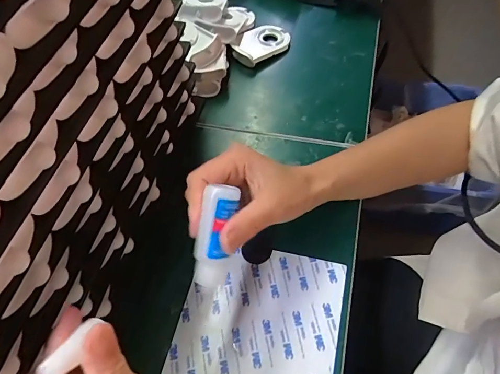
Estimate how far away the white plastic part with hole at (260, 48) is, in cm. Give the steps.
Edge pixels: (235, 59), (288, 32)
Actual span ≈ 8.0 cm
Span in pixels = √((288 − 235)² + (59 − 32)²) = 59 px
Focal length ≈ 370 px
Distance from the camera = focal length × actual span ÷ span in pixels = 370 × 8.0 ÷ 59 = 50.2 cm
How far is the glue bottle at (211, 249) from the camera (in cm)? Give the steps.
Edge pixels: (223, 184), (205, 293)
Actual span ≈ 7.9 cm
Span in pixels = √((223 − 205)² + (293 − 184)²) = 110 px
Distance from the camera = focal length × actual span ÷ span in pixels = 370 × 7.9 ÷ 110 = 26.6 cm
